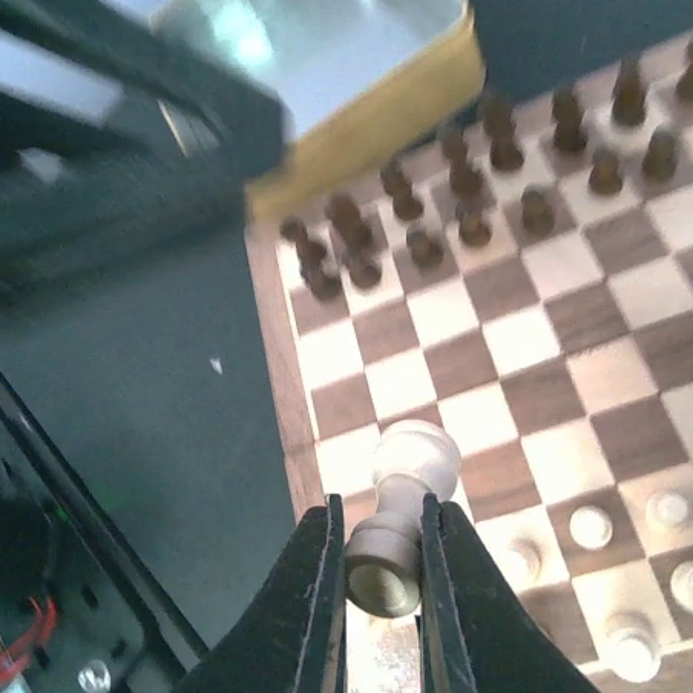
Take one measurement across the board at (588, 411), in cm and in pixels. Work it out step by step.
Physical size ≈ 25.1 cm
Edges: (534, 101), (624, 610)
Size in the image = √((624 - 534)² + (610 - 101)²) = 517 px
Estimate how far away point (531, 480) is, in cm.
25.7
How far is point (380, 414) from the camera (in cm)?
29.1
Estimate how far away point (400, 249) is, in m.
0.32
